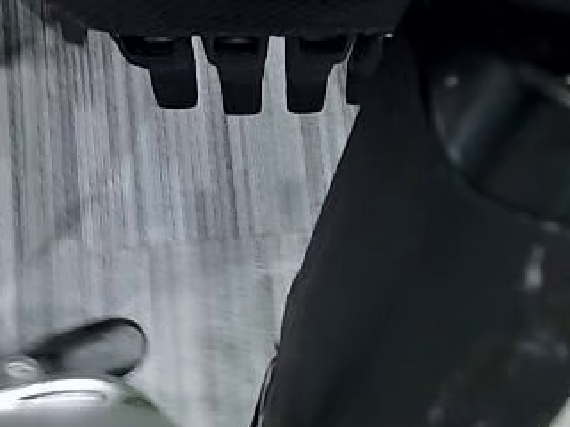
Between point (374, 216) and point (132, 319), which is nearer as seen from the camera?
point (374, 216)

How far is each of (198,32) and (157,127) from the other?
552 mm

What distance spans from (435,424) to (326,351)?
1.4 centimetres

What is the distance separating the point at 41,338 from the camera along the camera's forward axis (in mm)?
578

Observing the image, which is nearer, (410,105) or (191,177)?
(410,105)

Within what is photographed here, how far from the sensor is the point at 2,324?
0.572 m

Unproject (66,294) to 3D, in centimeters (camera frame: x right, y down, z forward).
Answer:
(-23.2, 8.7, 58.4)

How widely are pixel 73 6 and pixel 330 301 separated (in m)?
0.052

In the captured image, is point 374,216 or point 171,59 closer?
point 374,216

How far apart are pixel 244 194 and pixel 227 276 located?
9.6cm

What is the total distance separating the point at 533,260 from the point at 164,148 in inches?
23.33

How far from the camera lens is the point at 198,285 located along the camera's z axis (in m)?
0.612

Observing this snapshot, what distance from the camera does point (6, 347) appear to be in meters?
0.571

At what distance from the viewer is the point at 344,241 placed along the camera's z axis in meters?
0.061

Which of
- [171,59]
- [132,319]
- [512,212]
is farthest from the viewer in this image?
[132,319]

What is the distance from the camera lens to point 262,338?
0.623m

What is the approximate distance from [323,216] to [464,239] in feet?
0.076

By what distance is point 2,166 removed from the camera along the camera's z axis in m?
0.580

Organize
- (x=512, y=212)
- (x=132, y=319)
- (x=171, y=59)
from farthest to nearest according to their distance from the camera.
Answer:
(x=132, y=319)
(x=171, y=59)
(x=512, y=212)

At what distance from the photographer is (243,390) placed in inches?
24.20

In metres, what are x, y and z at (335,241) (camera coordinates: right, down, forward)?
(0.006, 0.003, 0.063)

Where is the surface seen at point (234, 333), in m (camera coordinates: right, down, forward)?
(-0.055, 0.135, 0.616)

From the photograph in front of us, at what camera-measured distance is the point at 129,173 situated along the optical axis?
1.981 feet
